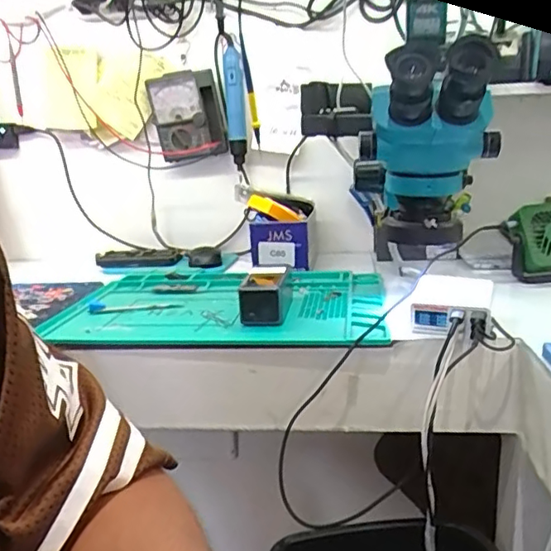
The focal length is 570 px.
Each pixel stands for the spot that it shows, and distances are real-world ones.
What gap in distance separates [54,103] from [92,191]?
158 mm

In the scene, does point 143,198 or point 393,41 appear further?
point 143,198

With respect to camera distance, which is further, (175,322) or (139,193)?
(139,193)

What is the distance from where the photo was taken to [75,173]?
39.91 inches

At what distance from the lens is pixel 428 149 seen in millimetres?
597

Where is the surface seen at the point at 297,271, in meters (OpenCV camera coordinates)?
(0.034, -0.006, 0.884)

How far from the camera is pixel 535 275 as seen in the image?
0.84 metres

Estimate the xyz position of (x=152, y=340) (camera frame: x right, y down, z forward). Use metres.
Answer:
(-0.151, 0.080, 0.702)

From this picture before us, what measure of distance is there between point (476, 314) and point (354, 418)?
18.4 centimetres

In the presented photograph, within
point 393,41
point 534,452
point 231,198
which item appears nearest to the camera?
point 534,452

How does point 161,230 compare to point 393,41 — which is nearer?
point 393,41

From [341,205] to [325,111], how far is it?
245 mm

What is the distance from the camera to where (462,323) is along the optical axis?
2.045ft

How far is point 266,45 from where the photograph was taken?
35.38 inches

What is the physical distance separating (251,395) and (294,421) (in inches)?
2.32

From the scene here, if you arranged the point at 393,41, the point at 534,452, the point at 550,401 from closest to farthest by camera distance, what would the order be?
1. the point at 550,401
2. the point at 534,452
3. the point at 393,41

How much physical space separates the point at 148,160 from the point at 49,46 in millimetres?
238

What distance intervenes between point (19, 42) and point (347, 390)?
0.78 meters

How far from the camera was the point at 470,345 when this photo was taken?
617mm

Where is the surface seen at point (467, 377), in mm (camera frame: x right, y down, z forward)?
(215, 114, 637)

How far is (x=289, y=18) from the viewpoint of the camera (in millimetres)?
838

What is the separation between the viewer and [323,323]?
703 millimetres

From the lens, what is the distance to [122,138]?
0.97m
